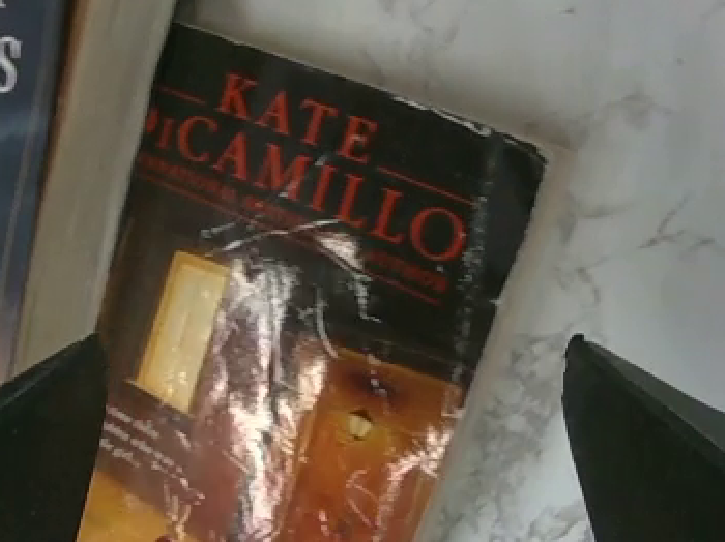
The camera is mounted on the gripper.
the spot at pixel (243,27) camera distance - 213 millimeters.
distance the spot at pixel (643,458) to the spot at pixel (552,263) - 88 millimeters.
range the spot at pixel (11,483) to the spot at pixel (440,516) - 129 millimeters.
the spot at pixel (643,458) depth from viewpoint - 113 millimeters.
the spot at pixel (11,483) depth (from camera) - 108 millimeters.
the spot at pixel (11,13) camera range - 187 millimeters.
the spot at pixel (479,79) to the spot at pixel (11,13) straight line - 113 millimeters.
